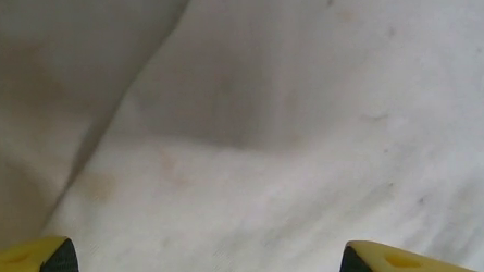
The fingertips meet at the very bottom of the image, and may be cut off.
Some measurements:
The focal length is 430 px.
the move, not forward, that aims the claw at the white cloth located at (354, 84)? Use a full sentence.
To line the gripper up with the white cloth located at (354, 84), it should move 4 cm right and 2 cm up.

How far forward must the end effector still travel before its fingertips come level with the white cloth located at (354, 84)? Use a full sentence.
Depth-wise, along the approach, the white cloth located at (354, 84) lies in front of the fingers by 4 cm.

